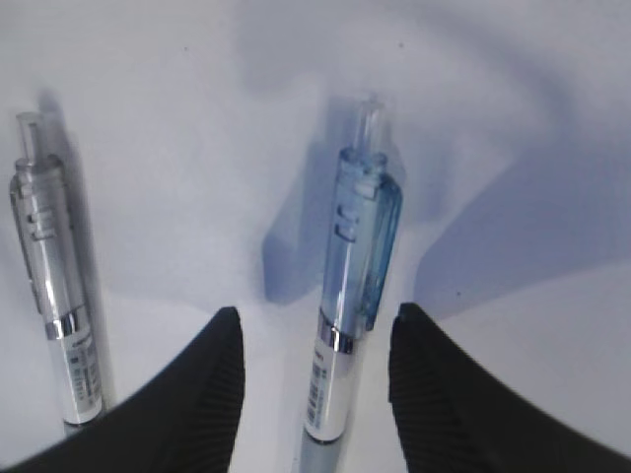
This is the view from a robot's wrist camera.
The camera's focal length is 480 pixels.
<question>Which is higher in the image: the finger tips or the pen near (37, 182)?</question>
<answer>The pen near (37, 182)</answer>
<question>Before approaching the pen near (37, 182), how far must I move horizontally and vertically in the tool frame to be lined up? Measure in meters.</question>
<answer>Left by 0.066 m / up by 0.032 m</answer>
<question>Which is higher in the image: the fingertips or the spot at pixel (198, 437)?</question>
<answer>The fingertips</answer>
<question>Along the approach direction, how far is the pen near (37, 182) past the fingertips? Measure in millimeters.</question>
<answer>13 mm</answer>
